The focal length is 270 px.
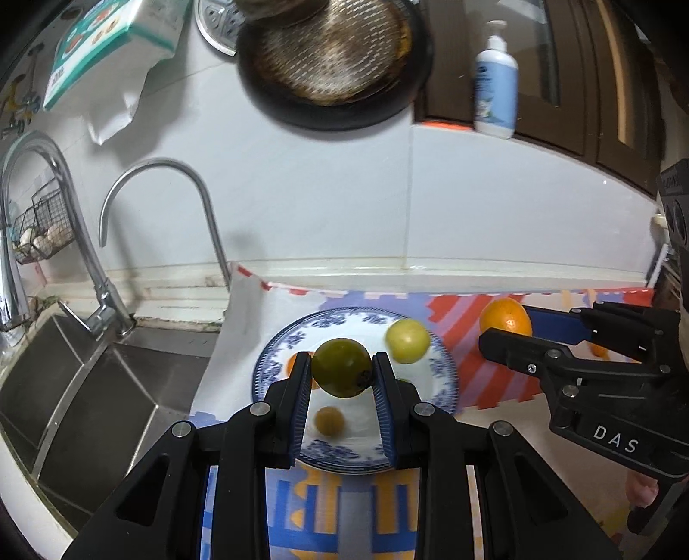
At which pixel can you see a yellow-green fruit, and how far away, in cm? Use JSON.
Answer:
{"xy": [407, 340], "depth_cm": 26.8}

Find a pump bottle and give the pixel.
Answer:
[495, 86]

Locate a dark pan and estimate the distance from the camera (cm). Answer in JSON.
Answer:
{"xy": [336, 65], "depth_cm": 19.3}

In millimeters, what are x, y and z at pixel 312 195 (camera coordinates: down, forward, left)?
(-126, 324, 37)

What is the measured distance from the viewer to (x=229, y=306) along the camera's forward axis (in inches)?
11.03

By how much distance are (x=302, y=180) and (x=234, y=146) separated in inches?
4.05

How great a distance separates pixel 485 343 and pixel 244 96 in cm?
35.5

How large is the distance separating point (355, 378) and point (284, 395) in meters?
0.032

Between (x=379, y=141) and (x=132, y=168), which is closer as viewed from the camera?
(x=132, y=168)

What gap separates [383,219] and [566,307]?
0.363 metres

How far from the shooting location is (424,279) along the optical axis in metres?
0.373

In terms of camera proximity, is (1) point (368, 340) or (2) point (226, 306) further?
(2) point (226, 306)

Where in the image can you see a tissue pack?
[112, 43]

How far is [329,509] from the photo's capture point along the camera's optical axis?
0.163m

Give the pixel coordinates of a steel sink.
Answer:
(86,388)

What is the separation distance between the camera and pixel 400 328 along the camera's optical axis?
0.908 feet

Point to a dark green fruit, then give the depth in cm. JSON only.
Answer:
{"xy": [340, 367], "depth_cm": 10.8}

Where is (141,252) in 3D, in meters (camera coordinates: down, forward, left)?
(-0.075, 0.381, 0.367)

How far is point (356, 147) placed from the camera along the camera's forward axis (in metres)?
0.285

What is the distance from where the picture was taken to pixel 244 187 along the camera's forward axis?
31.9 centimetres

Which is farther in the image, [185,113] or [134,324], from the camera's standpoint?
[134,324]

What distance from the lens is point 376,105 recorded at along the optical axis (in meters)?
0.231

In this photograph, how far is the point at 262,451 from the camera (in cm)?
6.5
